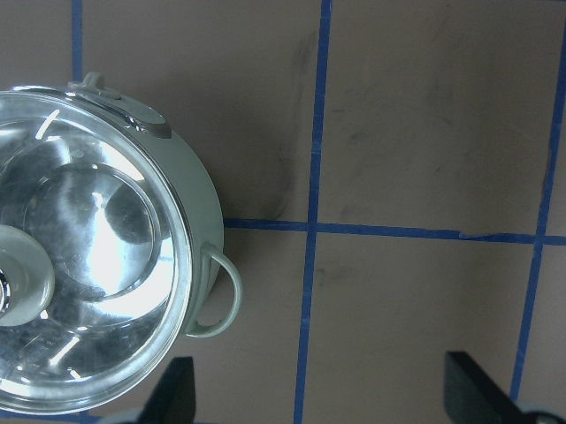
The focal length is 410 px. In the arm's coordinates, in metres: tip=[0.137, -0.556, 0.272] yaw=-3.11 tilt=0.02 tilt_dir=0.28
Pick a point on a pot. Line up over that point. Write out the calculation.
Pot: at (112, 256)
Where the gripper would land: (303, 242)
Gap right in the image ≈ -0.172 m
Gap up in the image ≈ 0.000 m
Image right, in the arm's axes = (cos(yaw), sin(yaw)) = (cos(-3.11), sin(-3.11)) = (-1.000, -0.032)
Image up, in the arm's axes = (-sin(yaw), cos(yaw)) = (0.032, -1.000)
Move = gap right * image right + gap up * image up = -0.172 * (-1.000, -0.032) + 0.000 * (0.032, -1.000) = (0.172, 0.006) m
New position = tip + move = (0.137, -0.556) + (0.172, 0.006) = (0.309, -0.550) m
Length of the move = sqrt(0.172^2 + 0.006^2) = 0.172 m
Lined up before the move (within 0.02 m)? 0.172 >= 0.02, so no
